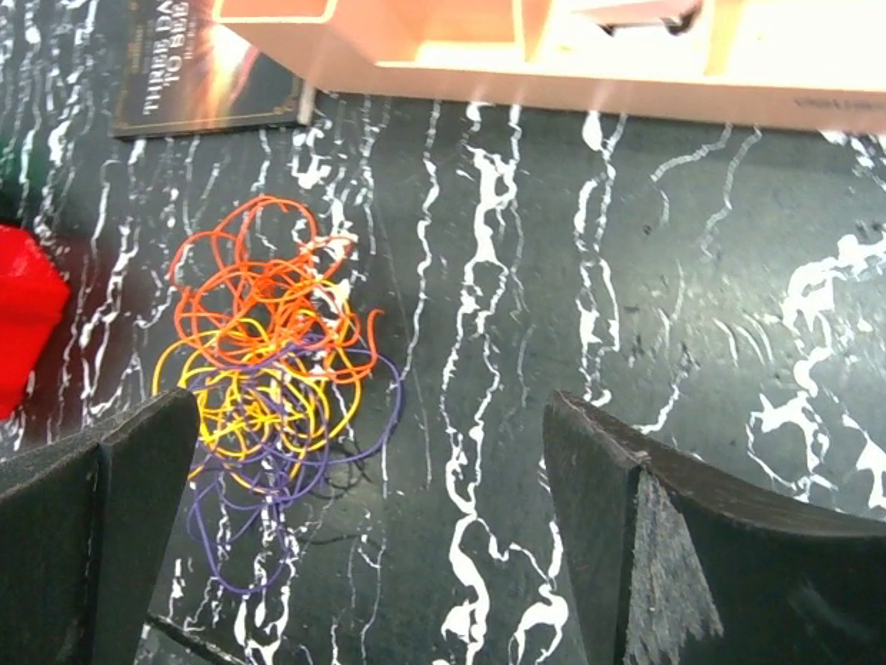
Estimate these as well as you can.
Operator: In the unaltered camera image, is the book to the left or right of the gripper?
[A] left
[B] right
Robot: A
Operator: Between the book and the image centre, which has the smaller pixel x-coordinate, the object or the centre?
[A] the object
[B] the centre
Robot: A
